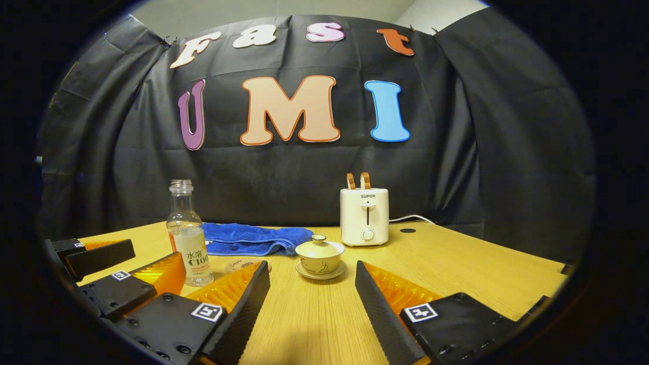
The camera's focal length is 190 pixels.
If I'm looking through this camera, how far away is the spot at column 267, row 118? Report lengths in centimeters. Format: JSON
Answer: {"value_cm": 64.2}
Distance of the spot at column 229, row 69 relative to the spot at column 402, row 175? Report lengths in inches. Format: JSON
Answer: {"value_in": 36.1}
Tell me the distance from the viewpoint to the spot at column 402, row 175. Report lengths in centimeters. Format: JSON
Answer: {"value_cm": 68.6}
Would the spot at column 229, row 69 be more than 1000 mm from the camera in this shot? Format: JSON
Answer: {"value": false}
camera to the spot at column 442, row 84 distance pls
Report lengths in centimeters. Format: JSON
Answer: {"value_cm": 66.4}
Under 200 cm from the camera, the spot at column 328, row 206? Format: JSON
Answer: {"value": true}
